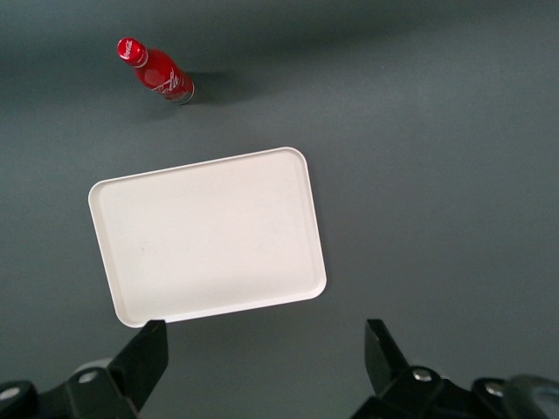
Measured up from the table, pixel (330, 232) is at 0.0 in.
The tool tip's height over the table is 16.9 in.
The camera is 22.7 in above the table.
